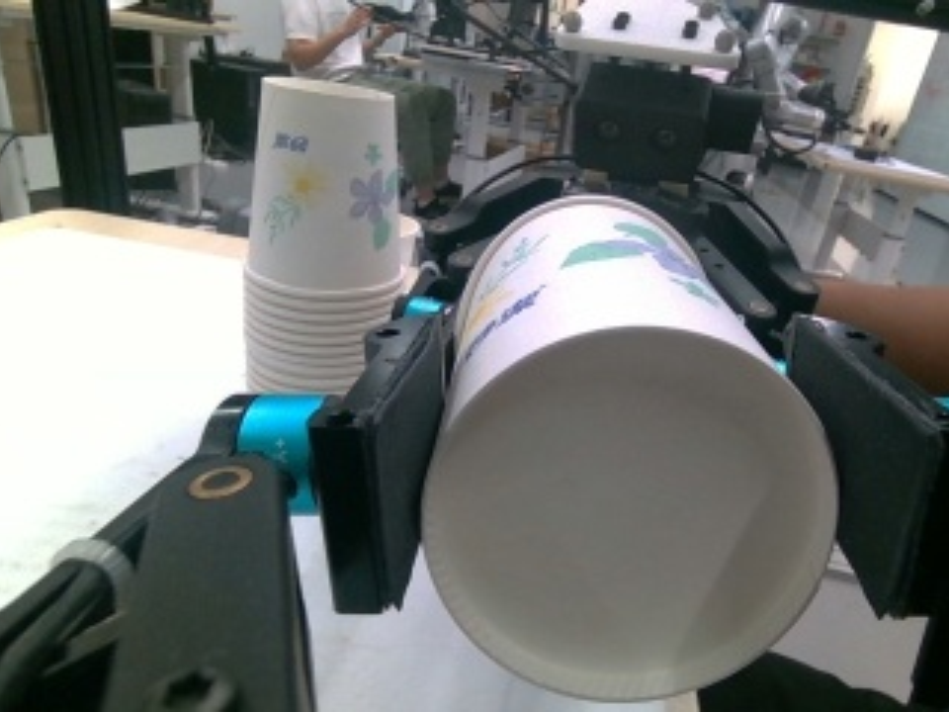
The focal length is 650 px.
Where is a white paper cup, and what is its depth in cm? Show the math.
Location: (630, 499)
Edge pixels: (438, 593), (756, 345)
Apparent size = √((756 − 438)² + (593 − 345)²) = 403 px
Physical size ≈ 5.2 cm
Distance = focal length × physical size ÷ apparent size = 650 × 5.2 ÷ 403 = 8.4 cm
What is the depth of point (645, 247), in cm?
11.6
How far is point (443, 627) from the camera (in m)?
0.24
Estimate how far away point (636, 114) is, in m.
0.20
